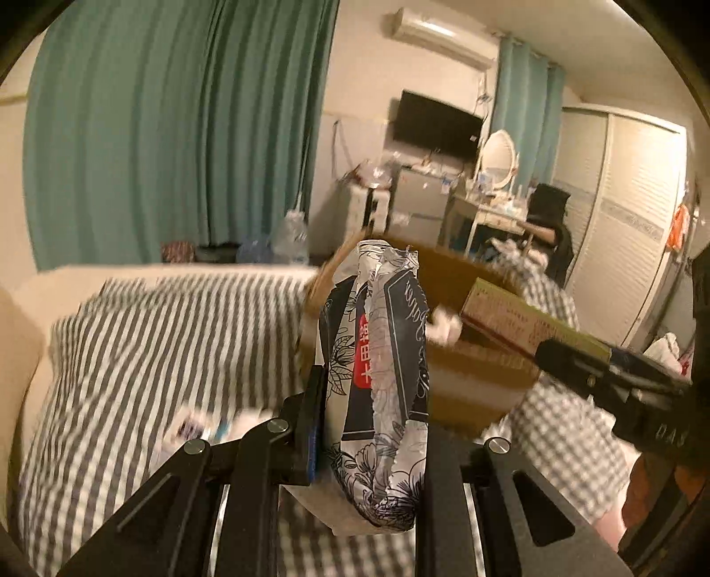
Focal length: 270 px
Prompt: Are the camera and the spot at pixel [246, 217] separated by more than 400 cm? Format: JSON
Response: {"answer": false}

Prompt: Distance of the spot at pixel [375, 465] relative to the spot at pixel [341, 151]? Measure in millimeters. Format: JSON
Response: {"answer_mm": 2113}

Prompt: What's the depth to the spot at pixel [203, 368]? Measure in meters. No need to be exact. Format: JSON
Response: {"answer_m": 0.35}

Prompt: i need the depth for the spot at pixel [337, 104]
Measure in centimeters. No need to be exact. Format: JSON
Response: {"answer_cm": 163}

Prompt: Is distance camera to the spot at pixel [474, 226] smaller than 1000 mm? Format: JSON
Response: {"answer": false}

